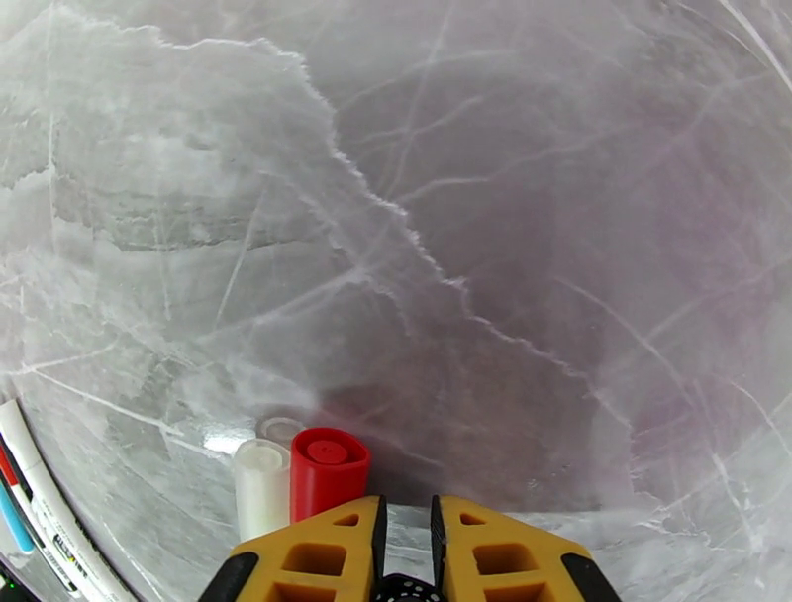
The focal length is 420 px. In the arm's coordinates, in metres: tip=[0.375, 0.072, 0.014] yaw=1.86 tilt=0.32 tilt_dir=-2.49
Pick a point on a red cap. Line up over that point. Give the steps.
Red cap: pixel (331, 462)
Where the gripper would land: (416, 511)
Gap right in the picture ~ -0.018 m
Gap up in the picture ~ 0.016 m
Picture right, in the arm's axes = (cos(yaw), sin(yaw)) = (cos(1.86), sin(1.86)) = (-0.285, 0.958)
Picture up, in the arm's axes = (-sin(yaw), cos(yaw)) = (-0.958, -0.285)
Move = gap right * picture right + gap up * picture up = -0.018 * (-0.285, 0.958) + 0.016 * (-0.958, -0.285) = (-0.010, -0.022) m
Goal = tip + move = (0.375, 0.072) + (-0.010, -0.022) = (0.365, 0.050) m
Distance to move = sqrt((-0.010)**2 + (-0.022)**2) = 0.024 m
Already lined up (within 0.02 m)? 0.024 >= 0.02, so no
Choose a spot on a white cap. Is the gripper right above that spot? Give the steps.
White cap: pixel (262, 460)
Where the gripper would land: (416, 511)
Gap right in the picture ~ -0.039 m
Gap up in the picture ~ 0.009 m
Picture right, in the arm's axes = (cos(yaw), sin(yaw)) = (cos(1.86), sin(1.86)) = (-0.285, 0.958)
Picture up, in the arm's axes = (-sin(yaw), cos(yaw)) = (-0.958, -0.285)
Move = gap right * picture right + gap up * picture up = -0.039 * (-0.285, 0.958) + 0.009 * (-0.958, -0.285) = (0.002, -0.040) m
Goal = tip + move = (0.375, 0.072) + (0.002, -0.040) = (0.377, 0.032) m
Distance to move = sqrt(0.002**2 + (-0.040)**2) = 0.040 m
Lined up (within 0.02 m)? 0.040 >= 0.02, so no
